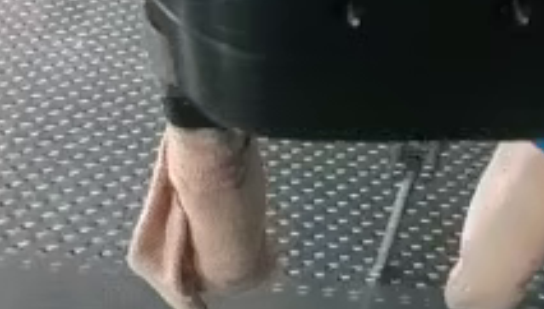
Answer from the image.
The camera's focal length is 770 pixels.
Query: Taking depth into account, what's the distance between the spot at (353,302) and the spot at (29,19) in millimetres?
Result: Around 442 mm.
Query: Checking: how far is the spot at (294,223) from the spot at (356,282) in millimetres?
Result: Approximately 74 mm.
Query: Distance of the spot at (29,19) from the lens in millimetres?
Result: Maybe 792 mm.
Query: How much further from the camera does the spot at (489,146) appear to be than the spot at (440,238) in millimetres?
Result: My estimate is 98 mm.
Query: Estimate the camera's range to the spot at (294,223). (Unit: millimetres)
Result: It's 625 mm away.
